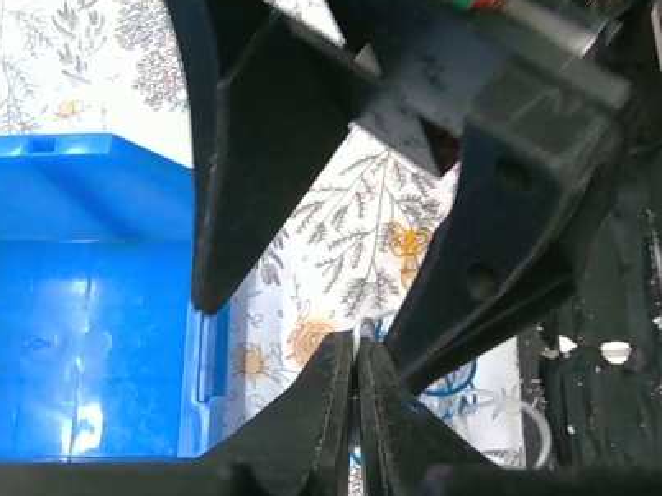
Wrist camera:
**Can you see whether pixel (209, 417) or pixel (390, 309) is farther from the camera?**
pixel (390, 309)

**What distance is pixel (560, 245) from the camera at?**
6.0 in

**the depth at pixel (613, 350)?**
14.0 in

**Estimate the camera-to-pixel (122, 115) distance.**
16.5 in

